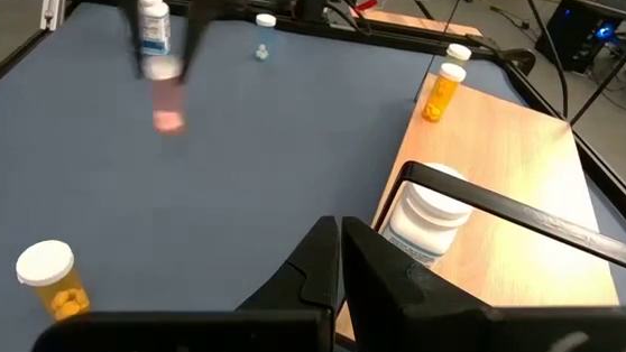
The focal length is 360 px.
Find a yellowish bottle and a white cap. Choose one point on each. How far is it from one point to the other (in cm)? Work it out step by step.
Yellowish bottle: at (452, 74), depth ≈ 37.2 cm
White cap: at (46, 260), depth ≈ 20.4 cm
Difference across the image ≈ 33.5 cm
Depth difference = 37.2 - 20.4 = 16.8 cm
Distance = √(difference across the image² + depth difference²) = √(33.5² + 16.8²) = 37.5 cm
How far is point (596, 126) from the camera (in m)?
2.17
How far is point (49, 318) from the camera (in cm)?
23.9
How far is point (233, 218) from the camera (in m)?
0.32
